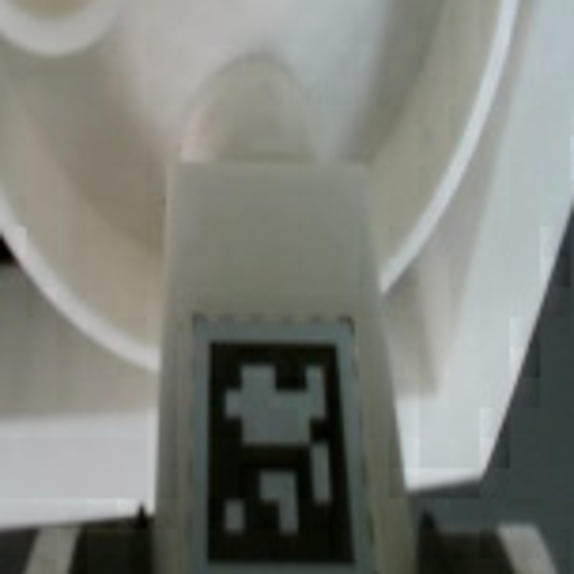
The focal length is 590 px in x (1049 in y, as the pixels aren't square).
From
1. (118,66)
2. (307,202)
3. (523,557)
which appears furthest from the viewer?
(118,66)

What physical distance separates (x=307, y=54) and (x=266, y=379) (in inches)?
2.33

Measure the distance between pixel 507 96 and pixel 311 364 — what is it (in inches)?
2.24

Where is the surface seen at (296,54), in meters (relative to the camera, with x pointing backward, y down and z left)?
(-0.136, -0.030, -0.002)

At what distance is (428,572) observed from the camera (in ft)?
0.27

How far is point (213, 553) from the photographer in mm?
82

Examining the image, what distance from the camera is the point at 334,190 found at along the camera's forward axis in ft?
0.34

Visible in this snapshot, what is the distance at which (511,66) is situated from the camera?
121 millimetres

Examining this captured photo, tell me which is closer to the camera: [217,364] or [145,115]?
[217,364]

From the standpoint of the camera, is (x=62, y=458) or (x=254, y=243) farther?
(x=62, y=458)

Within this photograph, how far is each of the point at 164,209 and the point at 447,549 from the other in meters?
0.09

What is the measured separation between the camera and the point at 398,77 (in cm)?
13.9

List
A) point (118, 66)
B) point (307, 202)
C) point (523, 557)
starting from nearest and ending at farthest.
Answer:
1. point (523, 557)
2. point (307, 202)
3. point (118, 66)

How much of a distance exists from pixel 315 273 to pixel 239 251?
0.01 m

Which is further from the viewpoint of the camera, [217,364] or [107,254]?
[107,254]

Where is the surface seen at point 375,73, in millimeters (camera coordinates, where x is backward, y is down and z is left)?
(-140, -28, -21)

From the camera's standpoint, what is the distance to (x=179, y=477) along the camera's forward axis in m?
0.09

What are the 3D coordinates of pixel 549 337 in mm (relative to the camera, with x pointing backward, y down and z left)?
(-192, 9, -81)

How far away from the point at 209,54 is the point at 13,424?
0.206 feet

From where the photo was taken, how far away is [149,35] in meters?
0.13

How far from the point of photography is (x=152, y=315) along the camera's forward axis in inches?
5.31

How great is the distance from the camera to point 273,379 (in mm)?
92
